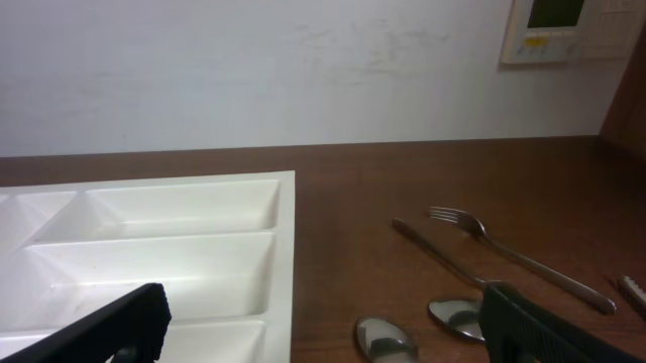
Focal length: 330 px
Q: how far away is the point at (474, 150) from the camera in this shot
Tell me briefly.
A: Roughly 22.9 inches from the viewpoint.
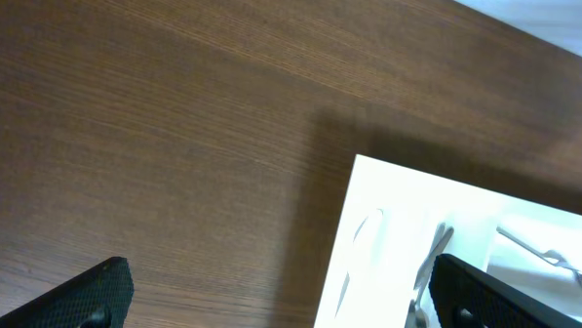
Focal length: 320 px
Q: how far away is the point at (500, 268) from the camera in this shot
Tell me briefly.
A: Roughly 15.8 inches from the viewpoint.
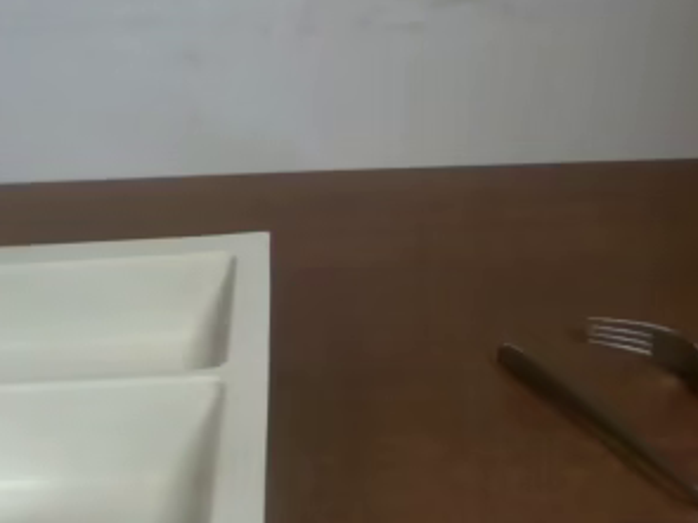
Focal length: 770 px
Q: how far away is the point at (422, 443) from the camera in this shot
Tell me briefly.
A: Roughly 13.9 inches from the viewpoint.
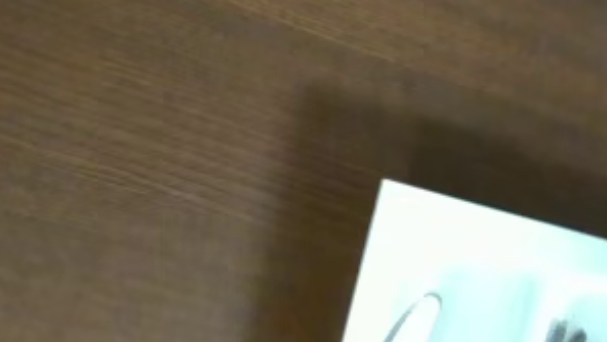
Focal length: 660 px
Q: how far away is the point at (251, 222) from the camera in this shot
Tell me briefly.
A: Roughly 13.4 inches from the viewpoint.
